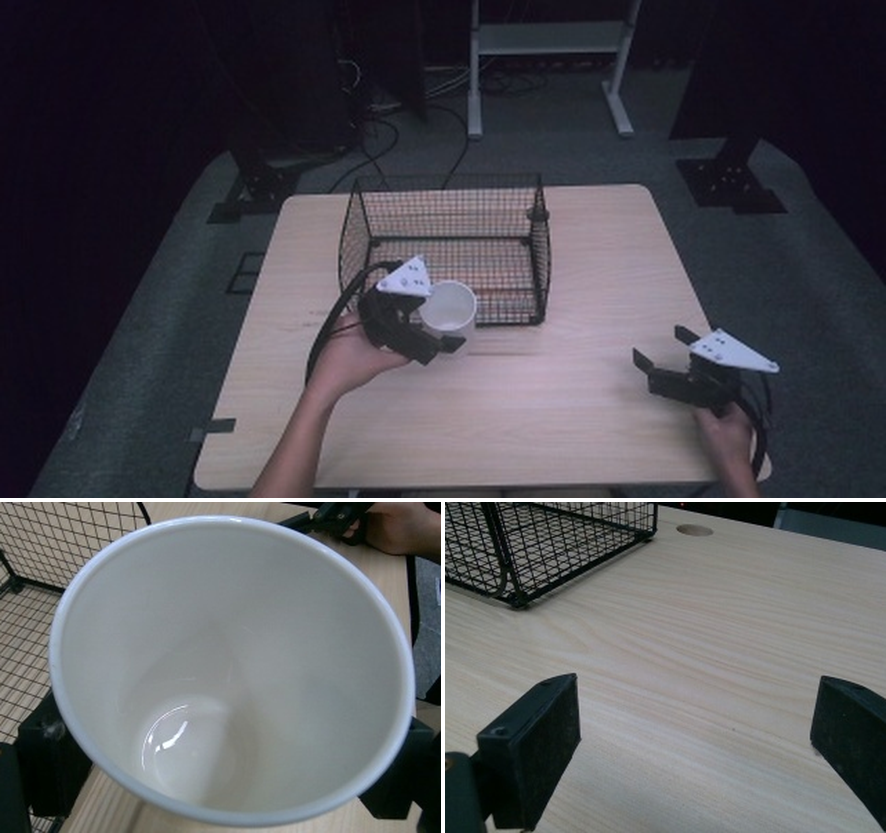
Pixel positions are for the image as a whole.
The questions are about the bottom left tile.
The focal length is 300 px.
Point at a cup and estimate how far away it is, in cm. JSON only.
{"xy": [233, 667], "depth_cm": 10.7}
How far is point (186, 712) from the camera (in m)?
0.143
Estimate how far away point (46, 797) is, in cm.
7.1
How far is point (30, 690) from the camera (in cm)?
28.3
